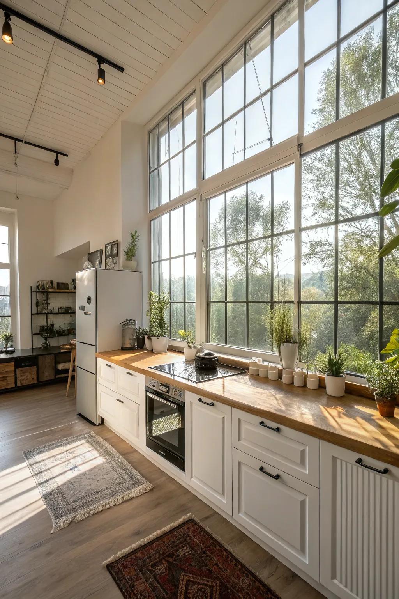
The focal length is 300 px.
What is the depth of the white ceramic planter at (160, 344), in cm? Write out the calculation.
Endpoints: (151, 340), (168, 340)
Real size ≈ 19.3 cm
Apparent size = 168 - 151 = 17 px
Depth = focal length * real size / apparent size = 300 * 19.3 / 17 = 340.6 cm
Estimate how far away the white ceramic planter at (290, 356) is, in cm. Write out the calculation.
Endpoints: (288, 342), (288, 369)
Real size ≈ 17.8 cm
Apparent size = 369 - 342 = 27 px
Depth = focal length * real size / apparent size = 300 * 17.8 / 27 = 197.8 cm
